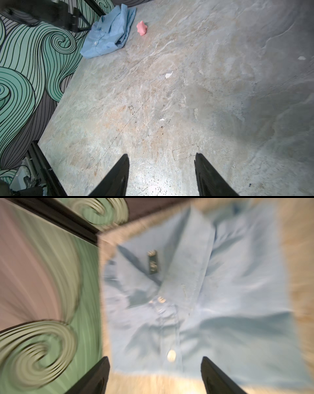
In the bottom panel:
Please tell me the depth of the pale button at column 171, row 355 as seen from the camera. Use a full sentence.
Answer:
Seen from the camera, the pale button at column 171, row 355 lies at a depth of 156 millimeters.
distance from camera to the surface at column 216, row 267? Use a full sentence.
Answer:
The z-distance from the camera to the surface at column 216, row 267 is 140 millimeters.
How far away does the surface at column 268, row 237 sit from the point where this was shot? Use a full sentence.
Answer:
Seen from the camera, the surface at column 268, row 237 lies at a depth of 119 millimeters.
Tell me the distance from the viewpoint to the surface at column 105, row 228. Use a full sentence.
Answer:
The camera is separated from the surface at column 105, row 228 by 272 millimeters.
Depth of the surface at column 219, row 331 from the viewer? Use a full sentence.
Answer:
From where the picture was taken, the surface at column 219, row 331 is about 143 millimeters away.
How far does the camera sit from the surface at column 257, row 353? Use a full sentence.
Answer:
Along the camera's viewing axis, the surface at column 257, row 353 is 120 millimeters out.
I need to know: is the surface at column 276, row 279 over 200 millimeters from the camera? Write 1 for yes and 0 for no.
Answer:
0
